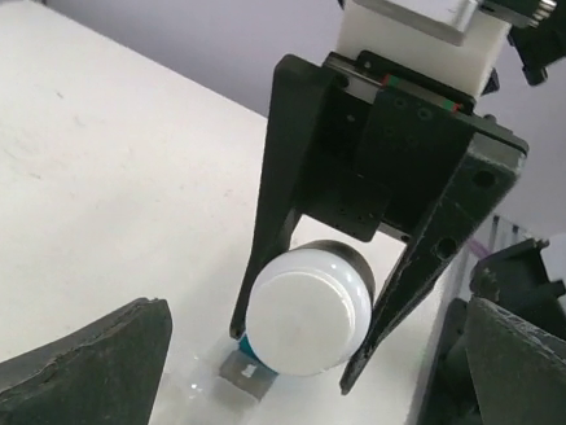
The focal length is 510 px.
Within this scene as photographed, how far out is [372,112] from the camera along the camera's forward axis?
20.2 cm

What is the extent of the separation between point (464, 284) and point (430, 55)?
42.1cm

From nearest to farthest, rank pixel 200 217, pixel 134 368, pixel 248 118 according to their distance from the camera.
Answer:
1. pixel 134 368
2. pixel 200 217
3. pixel 248 118

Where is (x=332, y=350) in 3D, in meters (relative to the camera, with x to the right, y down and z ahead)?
(0.018, 0.049, 0.178)

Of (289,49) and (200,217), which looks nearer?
(200,217)

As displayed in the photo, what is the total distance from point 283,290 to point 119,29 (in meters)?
0.72

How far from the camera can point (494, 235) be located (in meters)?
0.66

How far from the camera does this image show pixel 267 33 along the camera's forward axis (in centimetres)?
70.0

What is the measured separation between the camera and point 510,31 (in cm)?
22.9

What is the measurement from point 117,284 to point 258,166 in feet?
0.79

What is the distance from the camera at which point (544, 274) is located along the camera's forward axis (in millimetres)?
359

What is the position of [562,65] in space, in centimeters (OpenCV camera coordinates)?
(32.2, -16.9, 57.4)

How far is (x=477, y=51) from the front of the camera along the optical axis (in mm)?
182

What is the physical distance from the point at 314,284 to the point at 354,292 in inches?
0.68

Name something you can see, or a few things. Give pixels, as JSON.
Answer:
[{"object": "clear box", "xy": [207, 402]}]

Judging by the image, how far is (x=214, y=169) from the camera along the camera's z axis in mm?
592

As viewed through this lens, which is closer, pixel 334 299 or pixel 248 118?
pixel 334 299

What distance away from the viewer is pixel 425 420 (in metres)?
0.41
